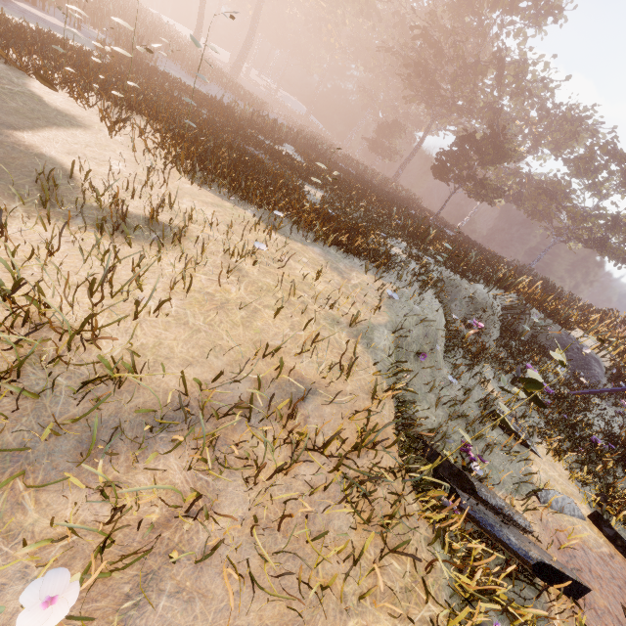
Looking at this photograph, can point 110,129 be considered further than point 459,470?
Yes

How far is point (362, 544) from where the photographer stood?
2.63 m

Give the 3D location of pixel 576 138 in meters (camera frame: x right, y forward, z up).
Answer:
(33.00, 39.19, 21.86)

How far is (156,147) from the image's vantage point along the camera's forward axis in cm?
629

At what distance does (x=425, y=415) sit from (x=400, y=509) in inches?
113

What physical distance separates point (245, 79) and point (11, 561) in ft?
258

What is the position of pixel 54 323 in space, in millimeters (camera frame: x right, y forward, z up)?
(-2173, 2629, -86)

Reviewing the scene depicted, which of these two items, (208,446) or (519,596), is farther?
(519,596)

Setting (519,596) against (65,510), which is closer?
(65,510)

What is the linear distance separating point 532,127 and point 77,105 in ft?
174

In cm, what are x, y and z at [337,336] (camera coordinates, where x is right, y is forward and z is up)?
(34, 423, -32)

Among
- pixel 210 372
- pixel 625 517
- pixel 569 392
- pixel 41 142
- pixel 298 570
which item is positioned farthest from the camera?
pixel 569 392

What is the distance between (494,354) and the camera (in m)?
9.60

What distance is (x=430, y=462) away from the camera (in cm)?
418

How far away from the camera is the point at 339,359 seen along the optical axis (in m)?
3.73

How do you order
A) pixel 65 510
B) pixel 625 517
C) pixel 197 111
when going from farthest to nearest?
pixel 197 111, pixel 625 517, pixel 65 510

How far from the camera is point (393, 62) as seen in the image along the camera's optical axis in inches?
1964

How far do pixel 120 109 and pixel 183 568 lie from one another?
8.50 meters

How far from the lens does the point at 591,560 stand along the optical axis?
455 cm

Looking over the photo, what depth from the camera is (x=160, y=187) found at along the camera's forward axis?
17.7ft

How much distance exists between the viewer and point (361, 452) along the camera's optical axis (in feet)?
10.1

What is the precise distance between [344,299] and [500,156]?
28.4 meters

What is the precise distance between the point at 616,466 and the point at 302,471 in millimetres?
8573
